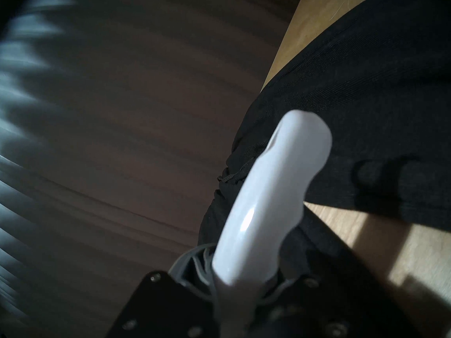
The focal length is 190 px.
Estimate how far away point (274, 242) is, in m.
0.081
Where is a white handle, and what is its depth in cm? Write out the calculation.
Position in the image: (267, 208)
Opposite edges: (230, 212), (284, 237)
Span in the image = √((284 − 230)² + (237 − 212)²) = 60 px
Real span ≈ 2.6 cm
Depth = focal length × real span ÷ span in the image = 190 × 2.6 ÷ 60 = 8.2 cm
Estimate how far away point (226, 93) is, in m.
1.054
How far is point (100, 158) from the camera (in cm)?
103.3
